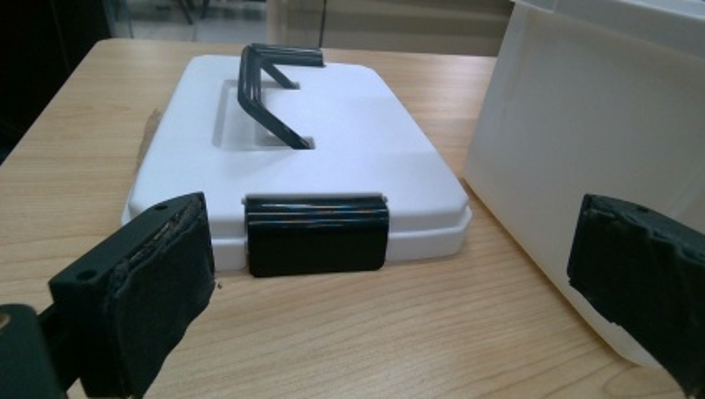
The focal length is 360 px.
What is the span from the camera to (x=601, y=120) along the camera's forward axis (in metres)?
0.157

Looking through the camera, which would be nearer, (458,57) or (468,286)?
(468,286)

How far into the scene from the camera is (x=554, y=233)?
0.606 feet

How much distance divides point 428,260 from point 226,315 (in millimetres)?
104

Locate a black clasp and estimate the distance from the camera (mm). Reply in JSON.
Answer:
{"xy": [316, 235], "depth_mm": 167}

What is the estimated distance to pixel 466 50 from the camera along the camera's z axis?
5.590ft

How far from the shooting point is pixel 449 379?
0.141 meters

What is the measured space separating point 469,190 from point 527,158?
6.1 centimetres

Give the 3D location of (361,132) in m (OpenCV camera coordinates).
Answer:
(0.006, -0.045, 0.241)

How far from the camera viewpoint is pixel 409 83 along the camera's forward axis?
16.46 inches

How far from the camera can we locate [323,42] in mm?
1480

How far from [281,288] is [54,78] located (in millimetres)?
1338

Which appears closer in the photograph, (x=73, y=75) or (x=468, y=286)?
(x=468, y=286)

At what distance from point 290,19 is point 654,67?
4.800ft

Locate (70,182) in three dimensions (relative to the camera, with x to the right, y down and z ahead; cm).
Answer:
(-16.1, -1.0, 20.4)

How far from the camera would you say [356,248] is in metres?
0.174

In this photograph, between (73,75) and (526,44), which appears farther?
(73,75)

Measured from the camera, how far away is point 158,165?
0.182m
